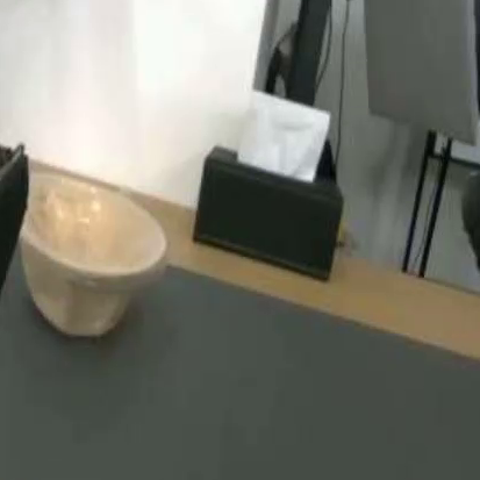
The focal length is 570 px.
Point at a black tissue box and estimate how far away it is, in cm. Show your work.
Location: (277, 219)
Edge pixels: (201, 191), (337, 233)
Apparent size = sqrt((337 - 201)**2 + (233 - 191)**2) = 142 px
Real size ~ 19.0 cm
Distance = focal length * real size / apparent size = 570 * 19.0 / 142 = 76.3 cm
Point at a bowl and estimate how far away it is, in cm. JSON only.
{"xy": [91, 245], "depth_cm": 58.5}
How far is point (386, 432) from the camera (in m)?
0.475
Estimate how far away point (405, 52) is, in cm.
196.4
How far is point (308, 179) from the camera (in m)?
0.832
